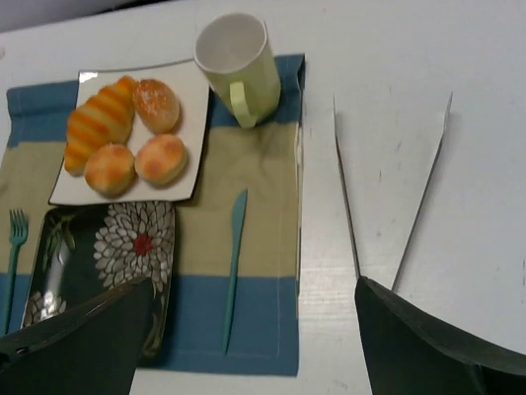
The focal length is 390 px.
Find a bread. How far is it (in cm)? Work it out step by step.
Location: (102, 122)
Opposite edges: (85, 103), (112, 142)
Size in pixels = √((112 − 85)² + (142 − 103)²) = 47 px
True size ≈ 6.4 cm
Distance from the camera = focal length × true size ÷ size in pixels = 390 × 6.4 ÷ 47 = 53.1 cm
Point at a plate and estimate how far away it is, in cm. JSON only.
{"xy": [93, 247], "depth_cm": 49.4}
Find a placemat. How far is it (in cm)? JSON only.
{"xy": [257, 157], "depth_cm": 47.5}
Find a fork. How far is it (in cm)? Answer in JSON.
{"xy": [18, 236], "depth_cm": 53.5}
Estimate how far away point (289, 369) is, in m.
0.400
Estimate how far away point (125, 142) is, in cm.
53.3
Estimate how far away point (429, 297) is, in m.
0.389
